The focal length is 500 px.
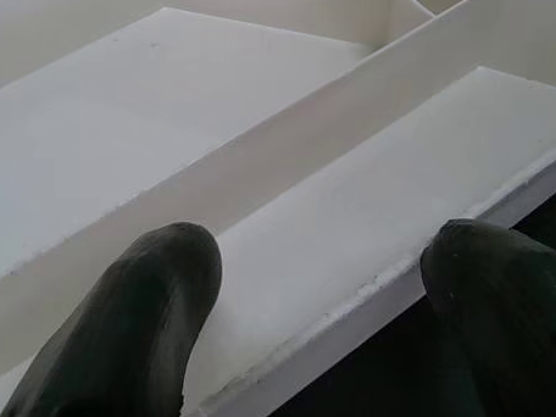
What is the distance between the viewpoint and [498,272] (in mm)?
75

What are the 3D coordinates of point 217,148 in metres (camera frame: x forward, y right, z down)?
(0.131, -0.016, -0.016)

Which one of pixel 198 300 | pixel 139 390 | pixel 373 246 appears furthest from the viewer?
pixel 373 246

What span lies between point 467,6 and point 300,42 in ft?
0.208

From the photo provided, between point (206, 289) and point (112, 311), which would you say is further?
point (206, 289)

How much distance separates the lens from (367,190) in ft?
0.455

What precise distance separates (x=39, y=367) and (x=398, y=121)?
12.5cm

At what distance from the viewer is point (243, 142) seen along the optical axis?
0.427 feet

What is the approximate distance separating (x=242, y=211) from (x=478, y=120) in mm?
78

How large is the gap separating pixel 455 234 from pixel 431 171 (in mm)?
51

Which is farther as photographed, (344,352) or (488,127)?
(488,127)

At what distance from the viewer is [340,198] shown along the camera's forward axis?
0.138m

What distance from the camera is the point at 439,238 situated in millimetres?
97

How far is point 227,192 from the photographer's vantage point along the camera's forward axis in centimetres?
13.0

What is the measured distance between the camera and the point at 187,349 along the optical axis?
0.276 ft

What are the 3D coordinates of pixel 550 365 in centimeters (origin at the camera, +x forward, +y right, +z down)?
(6.1, 3.4, 1.9)

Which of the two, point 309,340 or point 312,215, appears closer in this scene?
point 309,340

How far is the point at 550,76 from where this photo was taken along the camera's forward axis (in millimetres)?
158

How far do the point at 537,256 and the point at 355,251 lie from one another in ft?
0.188

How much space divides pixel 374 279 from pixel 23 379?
63mm

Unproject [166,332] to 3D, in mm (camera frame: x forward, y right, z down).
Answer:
(71, -16, 18)

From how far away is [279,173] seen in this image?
13.6 centimetres

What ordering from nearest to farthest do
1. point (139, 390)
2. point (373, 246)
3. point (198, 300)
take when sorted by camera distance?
point (139, 390)
point (198, 300)
point (373, 246)
